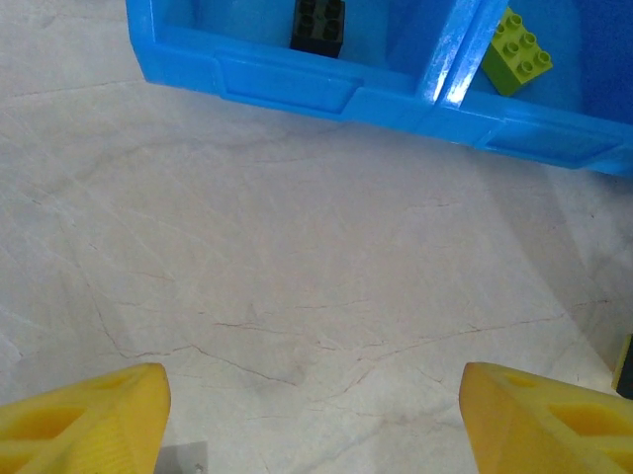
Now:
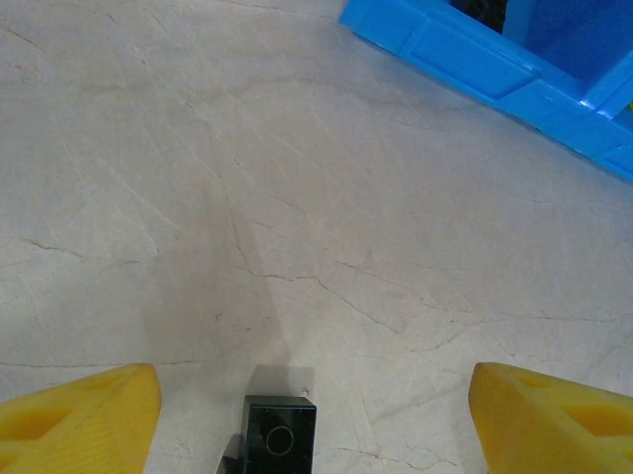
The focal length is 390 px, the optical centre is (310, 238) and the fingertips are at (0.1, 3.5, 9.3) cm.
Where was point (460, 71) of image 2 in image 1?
[291, 97]
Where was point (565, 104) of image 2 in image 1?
[402, 103]
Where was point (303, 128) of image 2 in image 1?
[160, 195]
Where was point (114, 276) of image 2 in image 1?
out of view
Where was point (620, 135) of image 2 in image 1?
[480, 121]
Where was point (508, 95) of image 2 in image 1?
[346, 107]
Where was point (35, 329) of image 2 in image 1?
out of view
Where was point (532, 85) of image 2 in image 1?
[359, 93]
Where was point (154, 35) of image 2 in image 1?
out of view
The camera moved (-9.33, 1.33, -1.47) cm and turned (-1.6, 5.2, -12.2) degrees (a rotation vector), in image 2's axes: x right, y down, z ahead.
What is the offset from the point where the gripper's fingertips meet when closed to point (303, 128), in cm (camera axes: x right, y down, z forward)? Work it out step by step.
In image 1: (160, 195)
Lens distortion: small
Corrected for the turn = (160, 195) rotated by (1.6, -5.2, 12.2) degrees = (132, 146)
Shift in x = 132 − 303 = -171 px
Pixels from centre = 132 − 310 = -178 px
Depth = (focal length × move right − pixels from centre × move ahead) / shift = (390 × (-9.33) − (-178) × (-1.47)) / (-171) = (-3638.7 − 261.66) / (-171) = -3900.36 / (-171) = 22.8 cm
Right of the camera = (x − centre x) × depth / focal length = (303 − 310) × 22.8 / 390 = -0.4 cm
Down from the camera = (y − centre y) × depth / focal length = (128 − 238) × 22.8 / 390 = -6.4 cm
From the fingertips = (right, down, depth) − fingertips = (-0.4, -6.4, 22.8) − (0.1, 3.5, 9.3) = (-0.5, -9.9, 13.5) cm
Between the fingers? no
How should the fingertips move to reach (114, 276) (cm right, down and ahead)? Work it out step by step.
In image 1: out of view, so can't triangulate
Depth by eye ≈ 18.5 cm
Right of the camera = (x − centre x) × depth / focal length = (114 − 310) × 18.5 / 390 = -9.3 cm
Down from the camera = (y − centre y) × depth / focal length = (276 − 238) × 18.5 / 390 = 1.8 cm
From the fingertips = (right, down, depth) − fingertips = (-9.3, 1.8, 18.5) − (0.1, 3.5, 9.3) = (-9.4, -1.7, 9.2) cm
Between the fingers? no
